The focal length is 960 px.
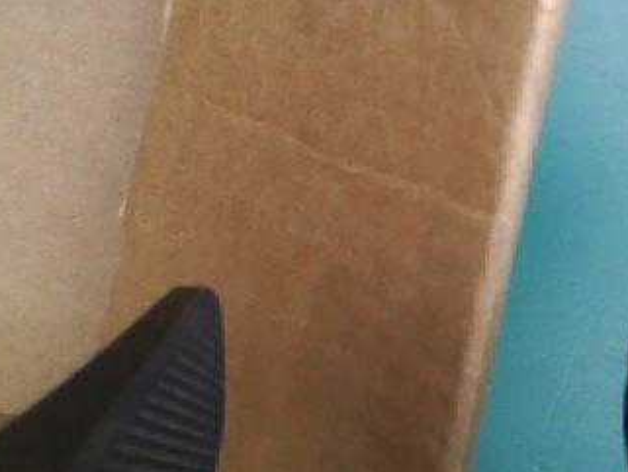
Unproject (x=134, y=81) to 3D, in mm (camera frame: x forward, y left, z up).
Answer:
(232, 43, 37)

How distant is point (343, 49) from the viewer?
14.9 centimetres

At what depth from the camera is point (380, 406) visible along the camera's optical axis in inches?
5.25

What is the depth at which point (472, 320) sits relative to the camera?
0.394ft

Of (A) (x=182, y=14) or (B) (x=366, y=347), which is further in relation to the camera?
(A) (x=182, y=14)

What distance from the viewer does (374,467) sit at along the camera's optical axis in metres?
0.134

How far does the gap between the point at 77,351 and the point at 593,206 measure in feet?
0.420

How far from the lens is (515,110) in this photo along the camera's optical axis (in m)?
0.115

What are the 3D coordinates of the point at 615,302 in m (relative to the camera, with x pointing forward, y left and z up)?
(0.225, -0.070, -0.016)

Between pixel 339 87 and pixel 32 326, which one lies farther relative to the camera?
pixel 32 326

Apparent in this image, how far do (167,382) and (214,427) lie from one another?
23 mm

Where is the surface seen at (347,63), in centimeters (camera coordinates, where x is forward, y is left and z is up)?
(14.7, -0.5, 2.6)

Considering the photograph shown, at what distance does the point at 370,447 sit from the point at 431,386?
0.048ft

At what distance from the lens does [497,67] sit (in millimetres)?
118

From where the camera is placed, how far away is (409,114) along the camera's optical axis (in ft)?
0.435

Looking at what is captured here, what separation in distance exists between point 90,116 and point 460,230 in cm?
13.6

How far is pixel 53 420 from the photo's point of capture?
0.092 m

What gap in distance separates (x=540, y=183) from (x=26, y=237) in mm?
123

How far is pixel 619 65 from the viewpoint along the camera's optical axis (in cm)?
21.5

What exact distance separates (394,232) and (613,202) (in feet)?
0.343

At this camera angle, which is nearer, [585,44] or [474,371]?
[474,371]
